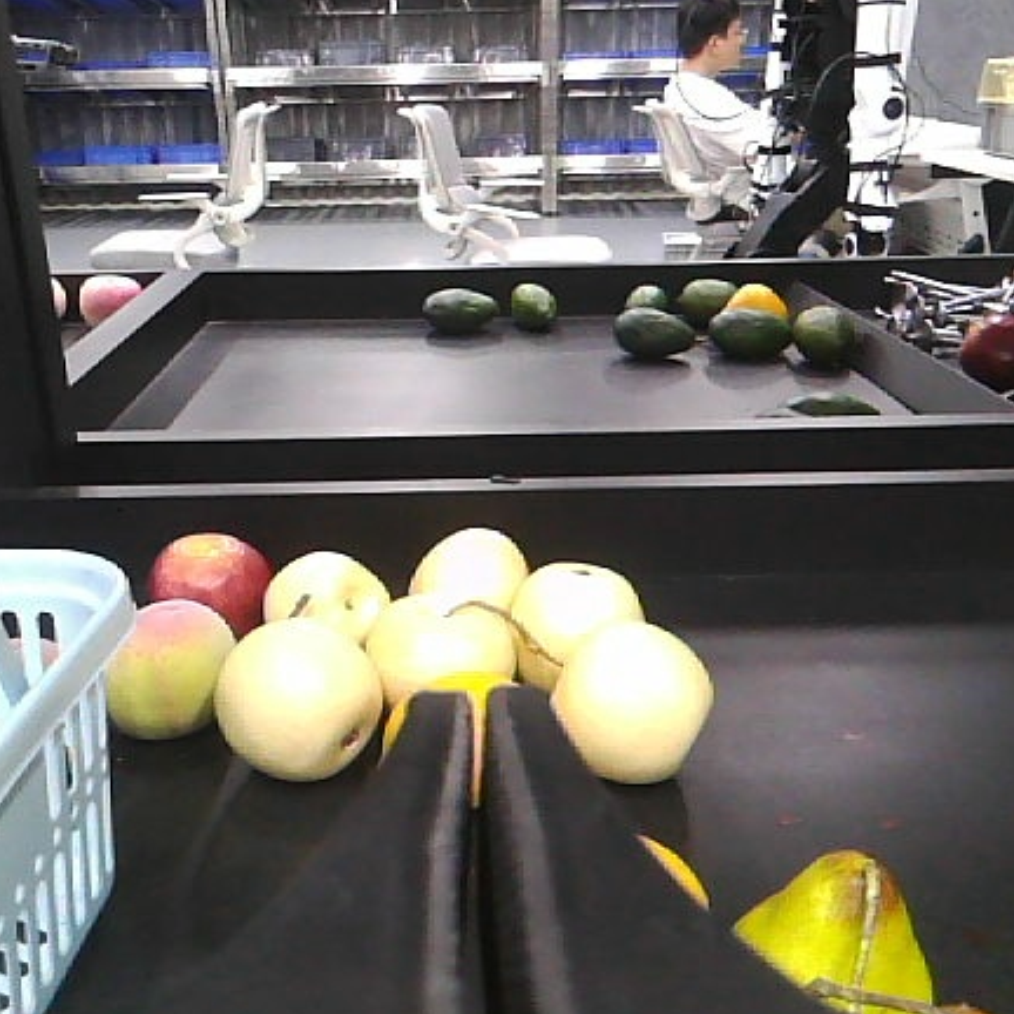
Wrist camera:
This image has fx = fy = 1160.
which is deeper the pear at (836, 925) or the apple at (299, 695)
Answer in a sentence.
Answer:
Of the pear at (836, 925) and the apple at (299, 695), the one sitting further away is the apple.
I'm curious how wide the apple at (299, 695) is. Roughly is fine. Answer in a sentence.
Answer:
The true width of the apple at (299, 695) is 84 millimeters.
